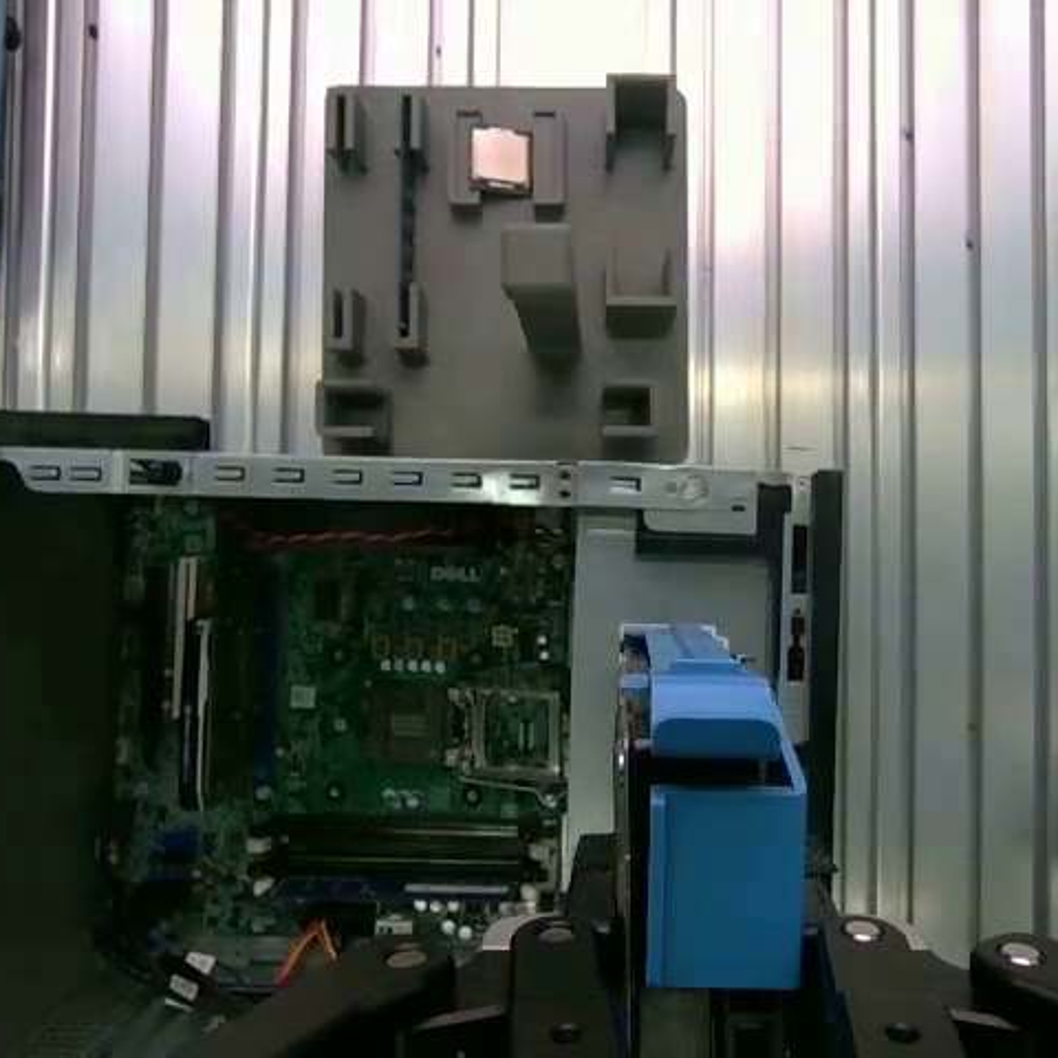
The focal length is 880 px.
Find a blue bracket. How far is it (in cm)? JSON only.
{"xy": [726, 843], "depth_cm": 11.5}
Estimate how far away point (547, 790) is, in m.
0.478
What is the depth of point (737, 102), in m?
0.518
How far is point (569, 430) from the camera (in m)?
0.498
